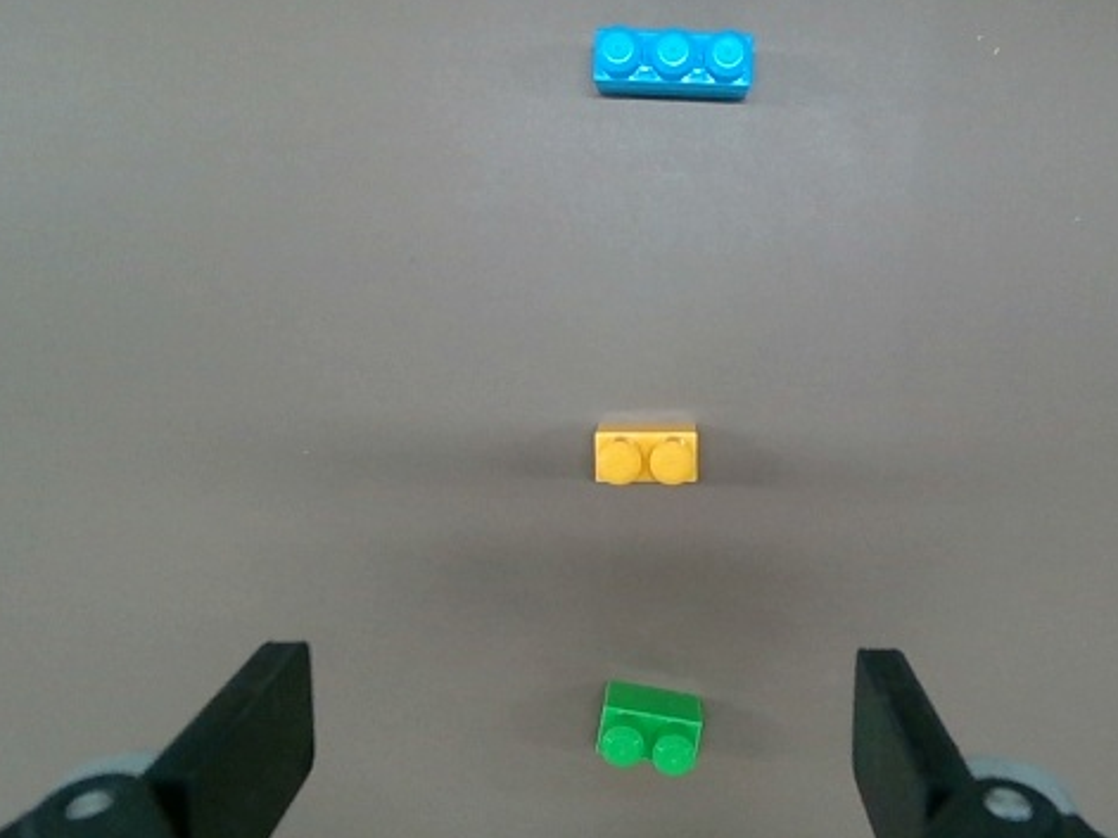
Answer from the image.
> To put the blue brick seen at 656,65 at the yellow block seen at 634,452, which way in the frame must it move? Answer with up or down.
Down
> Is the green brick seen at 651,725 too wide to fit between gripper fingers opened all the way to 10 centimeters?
No
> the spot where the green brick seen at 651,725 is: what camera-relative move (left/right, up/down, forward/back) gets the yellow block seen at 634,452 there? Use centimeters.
1.0 centimeters to the right, 17.1 centimeters down and 1.7 centimeters forward
